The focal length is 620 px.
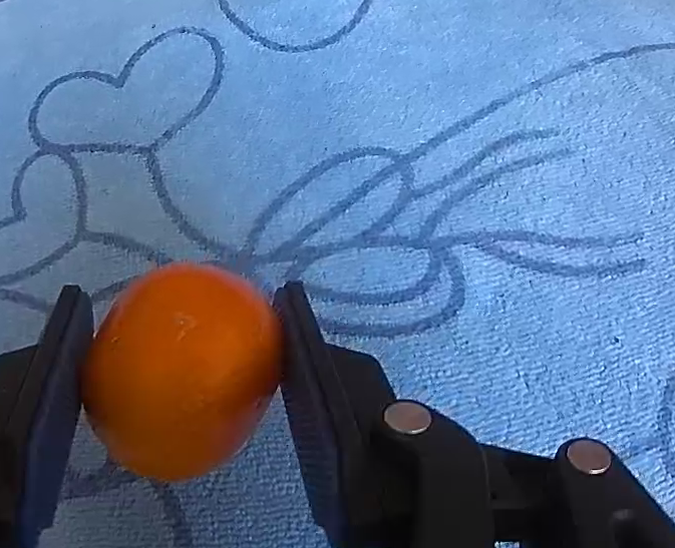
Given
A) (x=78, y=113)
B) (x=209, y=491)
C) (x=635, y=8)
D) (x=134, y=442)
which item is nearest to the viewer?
(x=134, y=442)

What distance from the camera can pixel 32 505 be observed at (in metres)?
0.070

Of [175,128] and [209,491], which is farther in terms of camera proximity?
[175,128]

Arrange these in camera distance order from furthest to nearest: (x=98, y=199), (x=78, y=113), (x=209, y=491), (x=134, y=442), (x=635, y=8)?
(x=635, y=8)
(x=78, y=113)
(x=98, y=199)
(x=209, y=491)
(x=134, y=442)

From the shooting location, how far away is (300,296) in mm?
118

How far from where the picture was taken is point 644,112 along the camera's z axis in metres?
0.194

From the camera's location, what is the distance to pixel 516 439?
14.1 cm

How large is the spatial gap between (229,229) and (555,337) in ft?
0.316

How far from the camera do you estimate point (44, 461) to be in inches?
3.08

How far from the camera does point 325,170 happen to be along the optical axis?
189mm

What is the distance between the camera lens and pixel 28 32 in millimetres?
238

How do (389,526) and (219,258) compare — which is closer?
(389,526)

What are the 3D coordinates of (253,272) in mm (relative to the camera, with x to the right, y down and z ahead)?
(-23, 0, 169)

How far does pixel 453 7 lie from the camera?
228 millimetres

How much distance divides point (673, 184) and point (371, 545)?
156 mm

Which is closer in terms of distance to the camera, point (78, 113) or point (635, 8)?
point (78, 113)

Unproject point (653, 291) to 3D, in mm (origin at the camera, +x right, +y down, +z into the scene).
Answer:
(90, 9, 159)

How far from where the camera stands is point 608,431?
139 millimetres

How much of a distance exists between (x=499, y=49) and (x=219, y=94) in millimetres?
106

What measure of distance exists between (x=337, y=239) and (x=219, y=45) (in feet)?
0.326

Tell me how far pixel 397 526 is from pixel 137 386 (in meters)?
0.050

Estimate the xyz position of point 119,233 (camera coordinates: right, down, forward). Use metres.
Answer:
(-0.065, -0.011, 0.177)

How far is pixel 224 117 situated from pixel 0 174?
0.272ft
